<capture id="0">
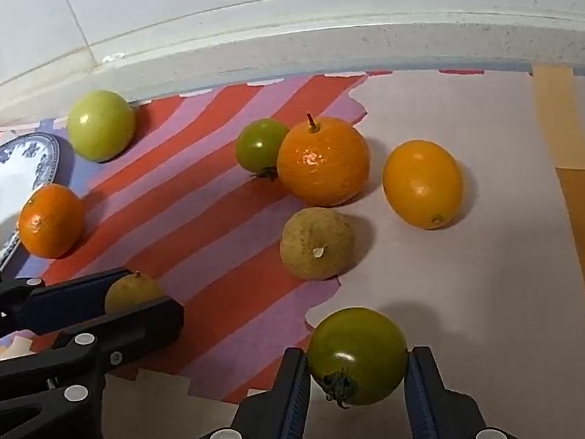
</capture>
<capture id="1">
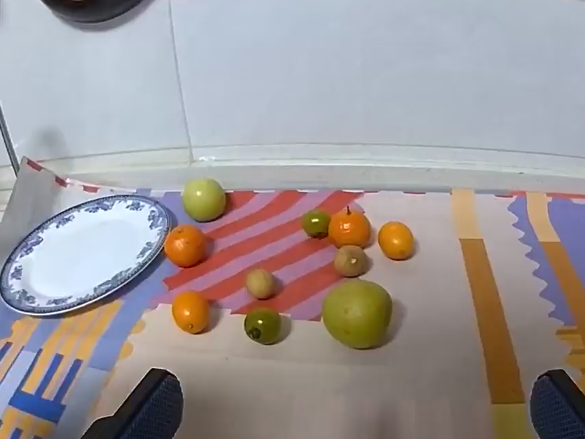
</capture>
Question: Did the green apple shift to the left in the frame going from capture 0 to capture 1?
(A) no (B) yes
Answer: (A) no

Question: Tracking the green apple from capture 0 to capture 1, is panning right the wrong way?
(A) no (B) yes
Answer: (A) no

